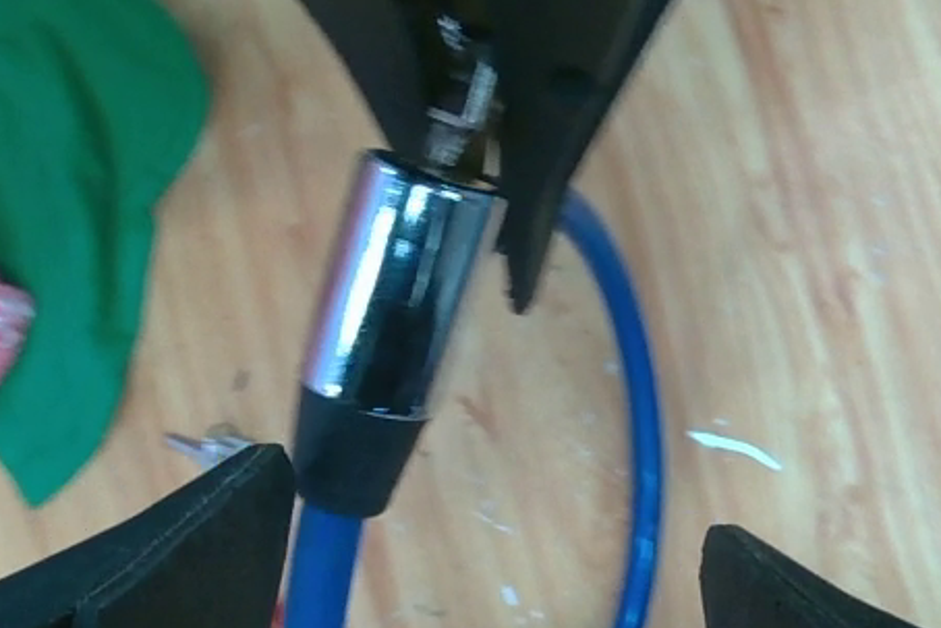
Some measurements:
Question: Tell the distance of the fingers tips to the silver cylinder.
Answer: 52 mm

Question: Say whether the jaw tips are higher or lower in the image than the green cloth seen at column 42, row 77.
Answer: lower

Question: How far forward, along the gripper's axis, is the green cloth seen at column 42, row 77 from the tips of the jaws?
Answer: 277 mm

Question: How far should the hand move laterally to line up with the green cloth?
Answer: left 195 mm

